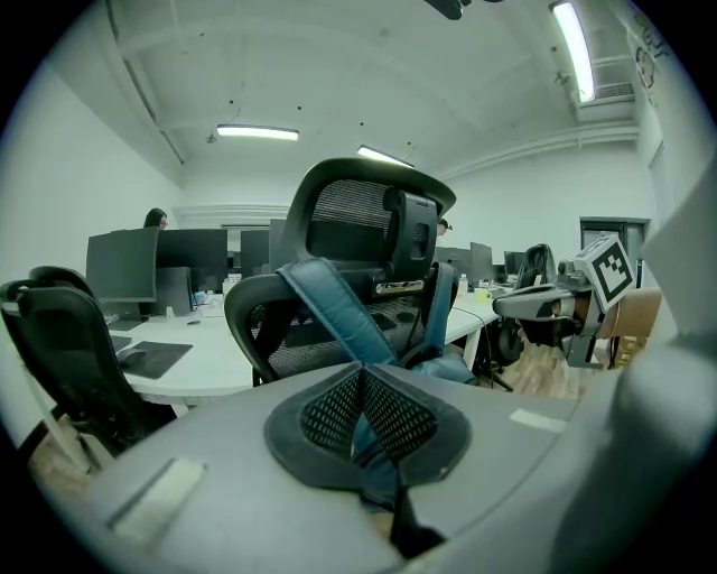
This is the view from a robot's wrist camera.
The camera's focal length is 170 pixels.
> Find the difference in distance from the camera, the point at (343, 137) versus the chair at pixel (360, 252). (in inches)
The point at (343, 137) is farther by 83 inches.
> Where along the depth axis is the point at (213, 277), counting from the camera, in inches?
Close to 32 inches.
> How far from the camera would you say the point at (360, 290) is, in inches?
The camera is 10 inches from the point at (360, 290).
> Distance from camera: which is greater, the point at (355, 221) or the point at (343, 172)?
It would be the point at (355, 221).
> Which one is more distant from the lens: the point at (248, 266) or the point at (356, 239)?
The point at (248, 266) is the farther one.
